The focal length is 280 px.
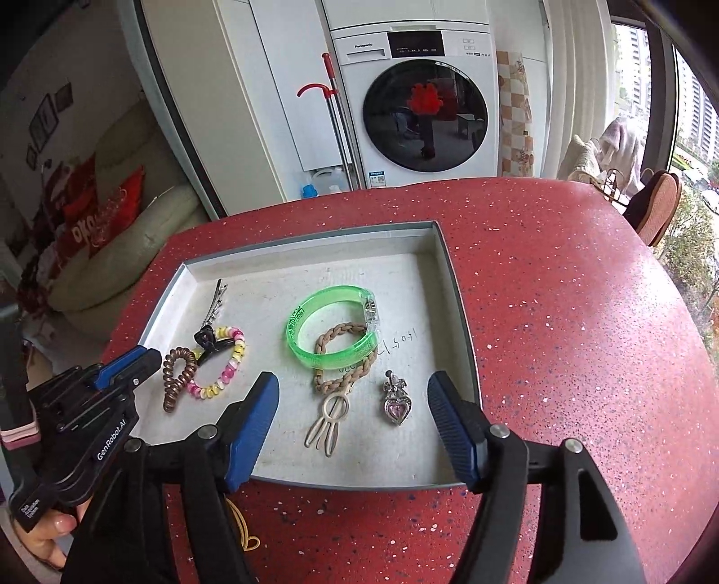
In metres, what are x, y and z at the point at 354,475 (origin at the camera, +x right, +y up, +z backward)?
(0.002, -0.105, -0.149)

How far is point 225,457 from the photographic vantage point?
0.218 feet

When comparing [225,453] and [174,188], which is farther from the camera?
[174,188]

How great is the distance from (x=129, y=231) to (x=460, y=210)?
1.05 m

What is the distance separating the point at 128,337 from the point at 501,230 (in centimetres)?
49.2

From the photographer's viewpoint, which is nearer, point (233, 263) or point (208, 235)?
point (233, 263)

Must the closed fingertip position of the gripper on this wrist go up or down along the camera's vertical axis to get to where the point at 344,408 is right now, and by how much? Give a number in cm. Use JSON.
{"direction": "down", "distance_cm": 3.2}

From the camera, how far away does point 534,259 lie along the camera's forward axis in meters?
0.23

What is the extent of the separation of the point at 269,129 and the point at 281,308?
85.8 centimetres

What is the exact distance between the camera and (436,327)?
0.667 feet

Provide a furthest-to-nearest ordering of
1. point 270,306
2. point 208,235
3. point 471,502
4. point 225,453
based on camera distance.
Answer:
point 208,235, point 270,306, point 471,502, point 225,453

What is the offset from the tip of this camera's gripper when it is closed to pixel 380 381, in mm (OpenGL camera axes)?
(19, -15, -56)

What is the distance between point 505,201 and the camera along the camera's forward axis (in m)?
0.30

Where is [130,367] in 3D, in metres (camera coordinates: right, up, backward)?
(-0.163, -0.045, -0.152)

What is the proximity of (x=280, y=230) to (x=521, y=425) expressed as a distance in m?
0.34

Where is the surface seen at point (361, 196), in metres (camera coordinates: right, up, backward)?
(0.014, 0.151, -0.361)

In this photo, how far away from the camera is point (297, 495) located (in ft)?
0.48

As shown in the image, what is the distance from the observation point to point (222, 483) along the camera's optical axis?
59 millimetres

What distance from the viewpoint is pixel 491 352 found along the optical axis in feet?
0.60

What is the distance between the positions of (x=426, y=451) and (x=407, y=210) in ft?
0.88

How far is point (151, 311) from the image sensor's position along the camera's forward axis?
1.021 feet

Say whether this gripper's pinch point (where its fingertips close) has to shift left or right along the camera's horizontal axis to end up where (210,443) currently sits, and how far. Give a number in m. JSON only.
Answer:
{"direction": "left", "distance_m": 0.043}

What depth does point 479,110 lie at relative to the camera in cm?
79.9

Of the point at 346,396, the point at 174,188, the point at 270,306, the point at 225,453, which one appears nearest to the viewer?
the point at 225,453

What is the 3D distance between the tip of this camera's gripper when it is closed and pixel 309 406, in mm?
71

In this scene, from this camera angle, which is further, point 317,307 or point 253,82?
point 253,82

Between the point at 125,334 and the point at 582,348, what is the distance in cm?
52.4
